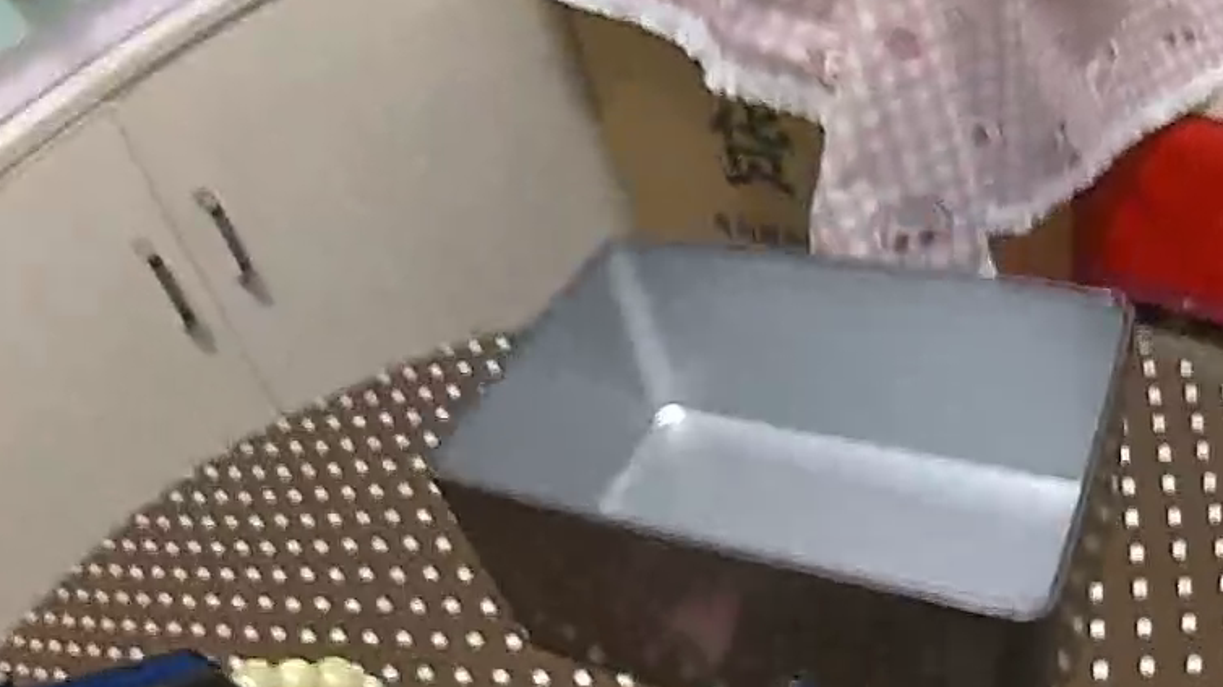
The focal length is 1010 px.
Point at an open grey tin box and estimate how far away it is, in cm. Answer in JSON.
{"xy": [816, 436], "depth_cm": 29.7}
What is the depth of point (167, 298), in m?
0.763
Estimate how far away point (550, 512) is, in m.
0.207
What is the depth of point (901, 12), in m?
0.713
